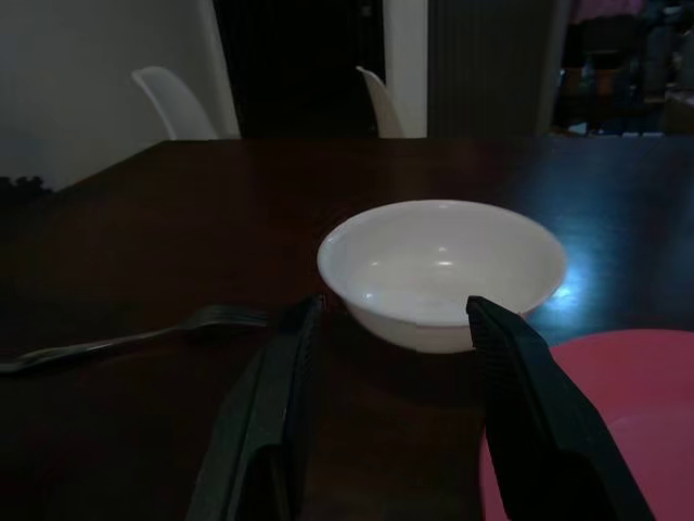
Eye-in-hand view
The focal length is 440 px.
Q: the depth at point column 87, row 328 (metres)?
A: The camera is 0.303 m from point column 87, row 328.
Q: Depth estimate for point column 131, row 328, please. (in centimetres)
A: It's about 29.8 cm away.
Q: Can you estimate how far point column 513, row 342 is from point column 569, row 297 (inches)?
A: Best guess: 9.3 in.
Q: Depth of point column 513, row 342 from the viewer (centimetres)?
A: 8.4 cm, roughly.
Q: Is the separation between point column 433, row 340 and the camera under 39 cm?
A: yes
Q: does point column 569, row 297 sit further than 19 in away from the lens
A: no
